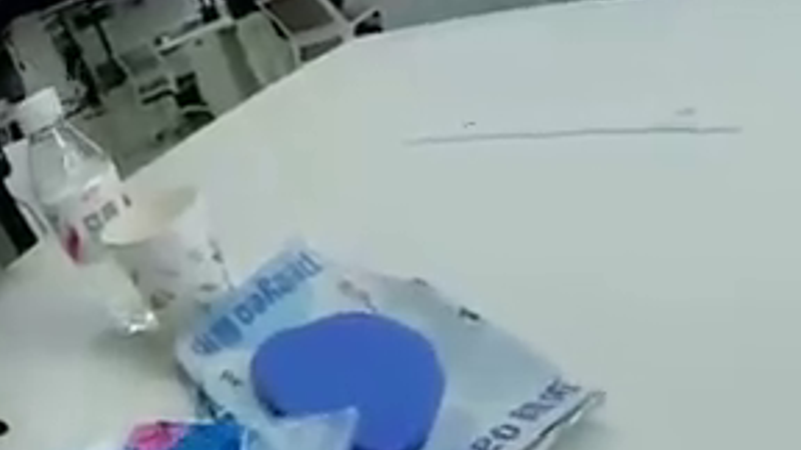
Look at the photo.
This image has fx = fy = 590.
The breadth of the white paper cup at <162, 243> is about 6 centimetres.
